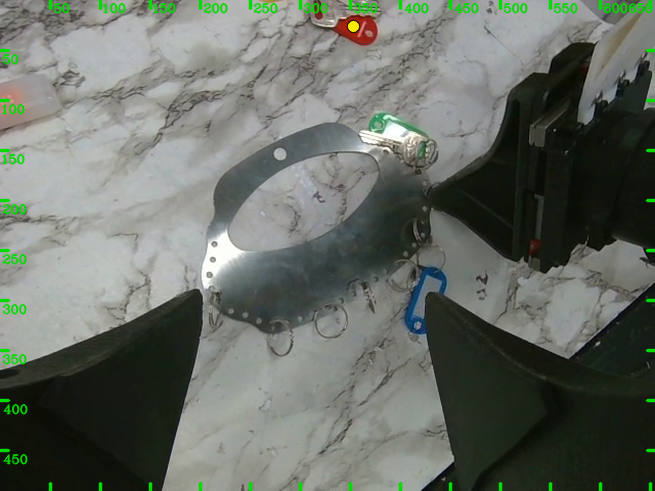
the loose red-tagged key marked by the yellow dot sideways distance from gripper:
2.3 centimetres to the right
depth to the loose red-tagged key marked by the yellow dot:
28.6 centimetres
